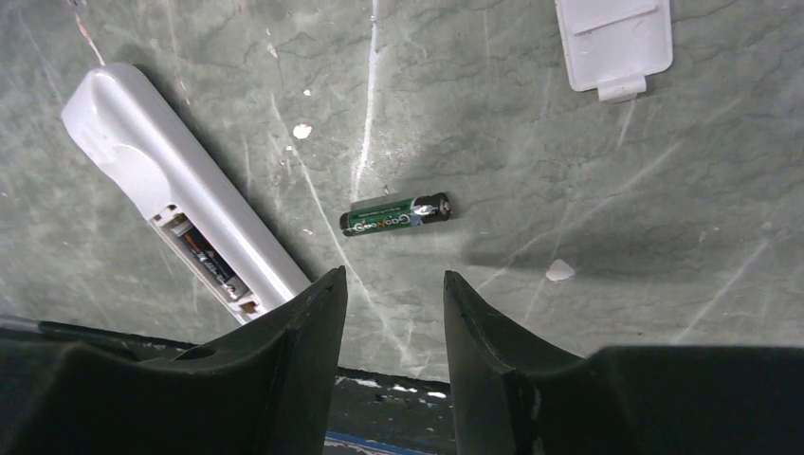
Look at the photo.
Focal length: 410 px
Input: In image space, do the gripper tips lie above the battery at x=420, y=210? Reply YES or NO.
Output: NO
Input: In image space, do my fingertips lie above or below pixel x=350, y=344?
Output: above
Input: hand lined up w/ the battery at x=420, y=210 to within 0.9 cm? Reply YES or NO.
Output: NO
